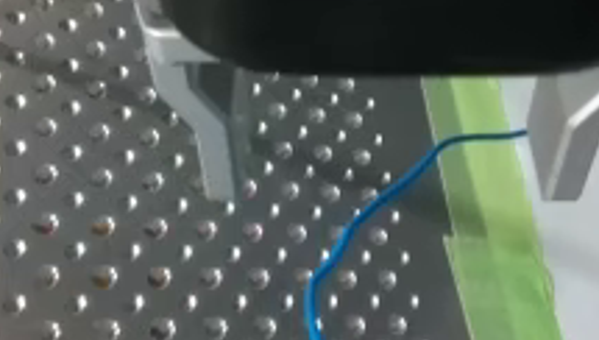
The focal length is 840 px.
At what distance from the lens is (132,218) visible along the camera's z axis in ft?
1.059

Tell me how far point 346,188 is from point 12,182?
0.458 feet

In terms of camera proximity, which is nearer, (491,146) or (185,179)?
(185,179)

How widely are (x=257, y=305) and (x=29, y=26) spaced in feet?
0.472

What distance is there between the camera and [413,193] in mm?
389

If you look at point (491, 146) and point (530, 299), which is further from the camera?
point (491, 146)

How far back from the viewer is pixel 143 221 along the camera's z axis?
32.4 cm

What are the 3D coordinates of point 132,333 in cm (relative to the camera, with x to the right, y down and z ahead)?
(-5.9, 5.7, 30.3)

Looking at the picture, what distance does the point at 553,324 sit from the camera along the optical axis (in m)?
0.389

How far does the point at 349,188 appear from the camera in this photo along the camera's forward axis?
0.375 meters

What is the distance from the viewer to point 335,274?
0.351m

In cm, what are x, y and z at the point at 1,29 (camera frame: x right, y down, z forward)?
(-11.7, -5.5, 33.6)

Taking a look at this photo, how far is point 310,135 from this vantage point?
1.242 feet

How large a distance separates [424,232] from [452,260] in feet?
0.058

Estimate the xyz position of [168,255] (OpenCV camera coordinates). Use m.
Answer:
(-0.049, 0.032, 0.322)

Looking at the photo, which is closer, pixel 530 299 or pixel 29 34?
pixel 29 34

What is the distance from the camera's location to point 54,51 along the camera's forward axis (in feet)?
1.122

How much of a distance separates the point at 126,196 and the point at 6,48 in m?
0.075

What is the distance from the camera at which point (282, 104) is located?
0.380m

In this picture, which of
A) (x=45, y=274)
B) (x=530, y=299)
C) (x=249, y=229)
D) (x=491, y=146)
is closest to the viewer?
(x=45, y=274)

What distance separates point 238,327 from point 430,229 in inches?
4.26

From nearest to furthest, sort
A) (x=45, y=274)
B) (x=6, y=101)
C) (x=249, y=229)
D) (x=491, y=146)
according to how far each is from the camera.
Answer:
(x=45, y=274) < (x=6, y=101) < (x=249, y=229) < (x=491, y=146)

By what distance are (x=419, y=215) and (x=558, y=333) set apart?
0.084 meters
